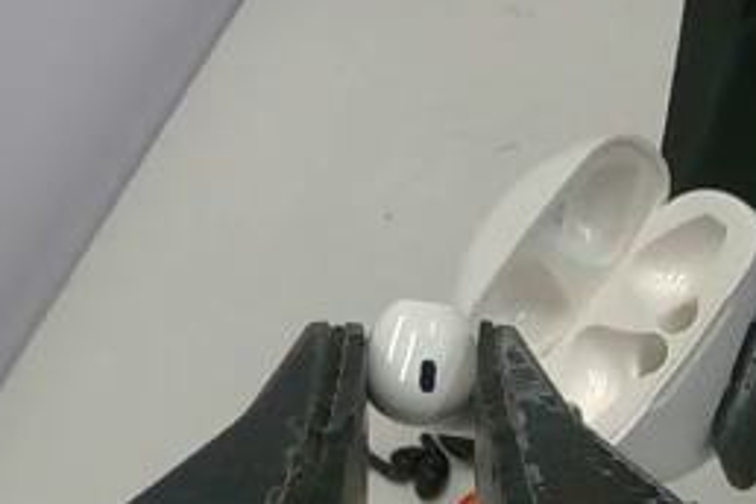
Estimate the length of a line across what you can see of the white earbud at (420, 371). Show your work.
True size ≈ 1.5 cm
Opposite edges: (420, 303), (420, 423)
Apparent size = 423 − 303 = 120 px
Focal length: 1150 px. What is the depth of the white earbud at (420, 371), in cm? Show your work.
Distance = focal length × true size ÷ apparent size = 1150 × 1.5 ÷ 120 = 14.4 cm
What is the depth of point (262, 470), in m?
0.096
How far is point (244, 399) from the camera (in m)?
0.579
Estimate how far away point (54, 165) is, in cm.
74.4
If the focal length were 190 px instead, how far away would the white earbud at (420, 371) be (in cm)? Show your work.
Distance = focal length × true size ÷ apparent size = 190 × 1.5 ÷ 120 = 2.4 cm
